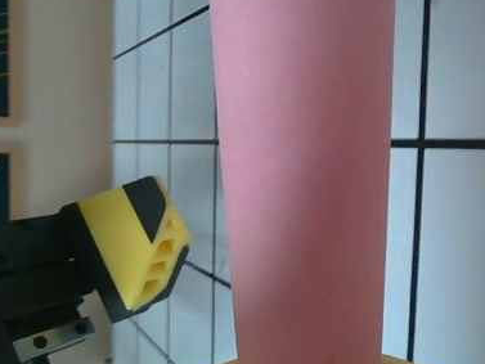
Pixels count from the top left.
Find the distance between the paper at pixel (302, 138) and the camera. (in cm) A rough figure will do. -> Around 5 centimetres.
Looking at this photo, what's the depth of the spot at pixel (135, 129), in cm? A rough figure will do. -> Around 56 centimetres.
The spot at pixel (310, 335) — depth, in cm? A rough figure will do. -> Around 6 centimetres.
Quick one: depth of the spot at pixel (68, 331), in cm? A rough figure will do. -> Around 25 centimetres.
